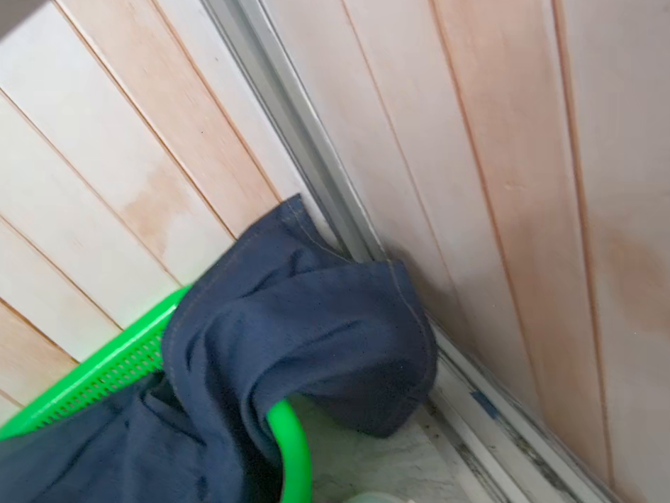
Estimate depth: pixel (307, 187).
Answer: 44.4 cm
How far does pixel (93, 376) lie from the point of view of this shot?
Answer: 42.6 cm
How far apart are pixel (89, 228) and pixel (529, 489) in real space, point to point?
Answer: 39.0 cm
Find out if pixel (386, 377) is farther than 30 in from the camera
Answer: no
